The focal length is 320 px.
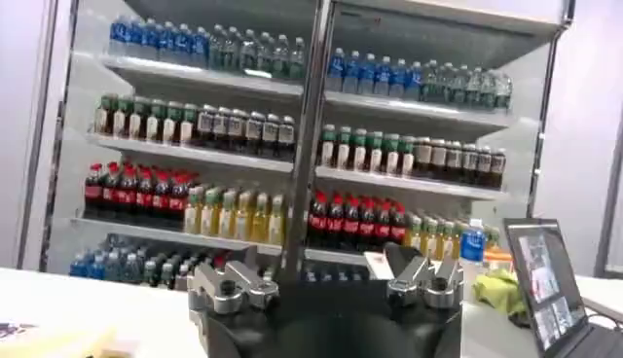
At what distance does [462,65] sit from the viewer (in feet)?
5.270

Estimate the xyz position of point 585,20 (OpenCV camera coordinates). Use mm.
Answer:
(1769, -1074, 2092)

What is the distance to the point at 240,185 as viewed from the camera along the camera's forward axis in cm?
170.5

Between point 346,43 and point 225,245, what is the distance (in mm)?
1118

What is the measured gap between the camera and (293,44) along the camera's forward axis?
144.4 centimetres

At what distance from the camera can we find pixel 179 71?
1.419 metres

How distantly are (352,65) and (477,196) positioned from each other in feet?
2.677

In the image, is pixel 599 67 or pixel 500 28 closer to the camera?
pixel 500 28

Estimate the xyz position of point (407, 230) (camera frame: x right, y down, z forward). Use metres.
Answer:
(0.412, 0.201, 1.440)

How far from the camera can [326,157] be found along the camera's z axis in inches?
55.89

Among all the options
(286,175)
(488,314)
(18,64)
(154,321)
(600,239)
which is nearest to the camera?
(154,321)

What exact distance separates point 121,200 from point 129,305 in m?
0.964

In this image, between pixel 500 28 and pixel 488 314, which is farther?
pixel 500 28

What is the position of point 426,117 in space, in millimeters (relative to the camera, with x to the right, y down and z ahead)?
(520, -316, 1499)

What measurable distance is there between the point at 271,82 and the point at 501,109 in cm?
108.7

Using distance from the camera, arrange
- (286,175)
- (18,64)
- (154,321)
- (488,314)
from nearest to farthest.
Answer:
(154,321), (488,314), (286,175), (18,64)

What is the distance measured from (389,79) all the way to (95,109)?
1313 mm

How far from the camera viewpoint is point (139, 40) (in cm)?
141.0

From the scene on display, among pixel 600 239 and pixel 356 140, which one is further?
pixel 600 239

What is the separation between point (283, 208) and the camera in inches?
56.01

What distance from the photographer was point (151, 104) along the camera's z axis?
1.414 metres

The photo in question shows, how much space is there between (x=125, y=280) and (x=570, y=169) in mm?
2659

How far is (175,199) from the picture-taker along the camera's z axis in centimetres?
137.2
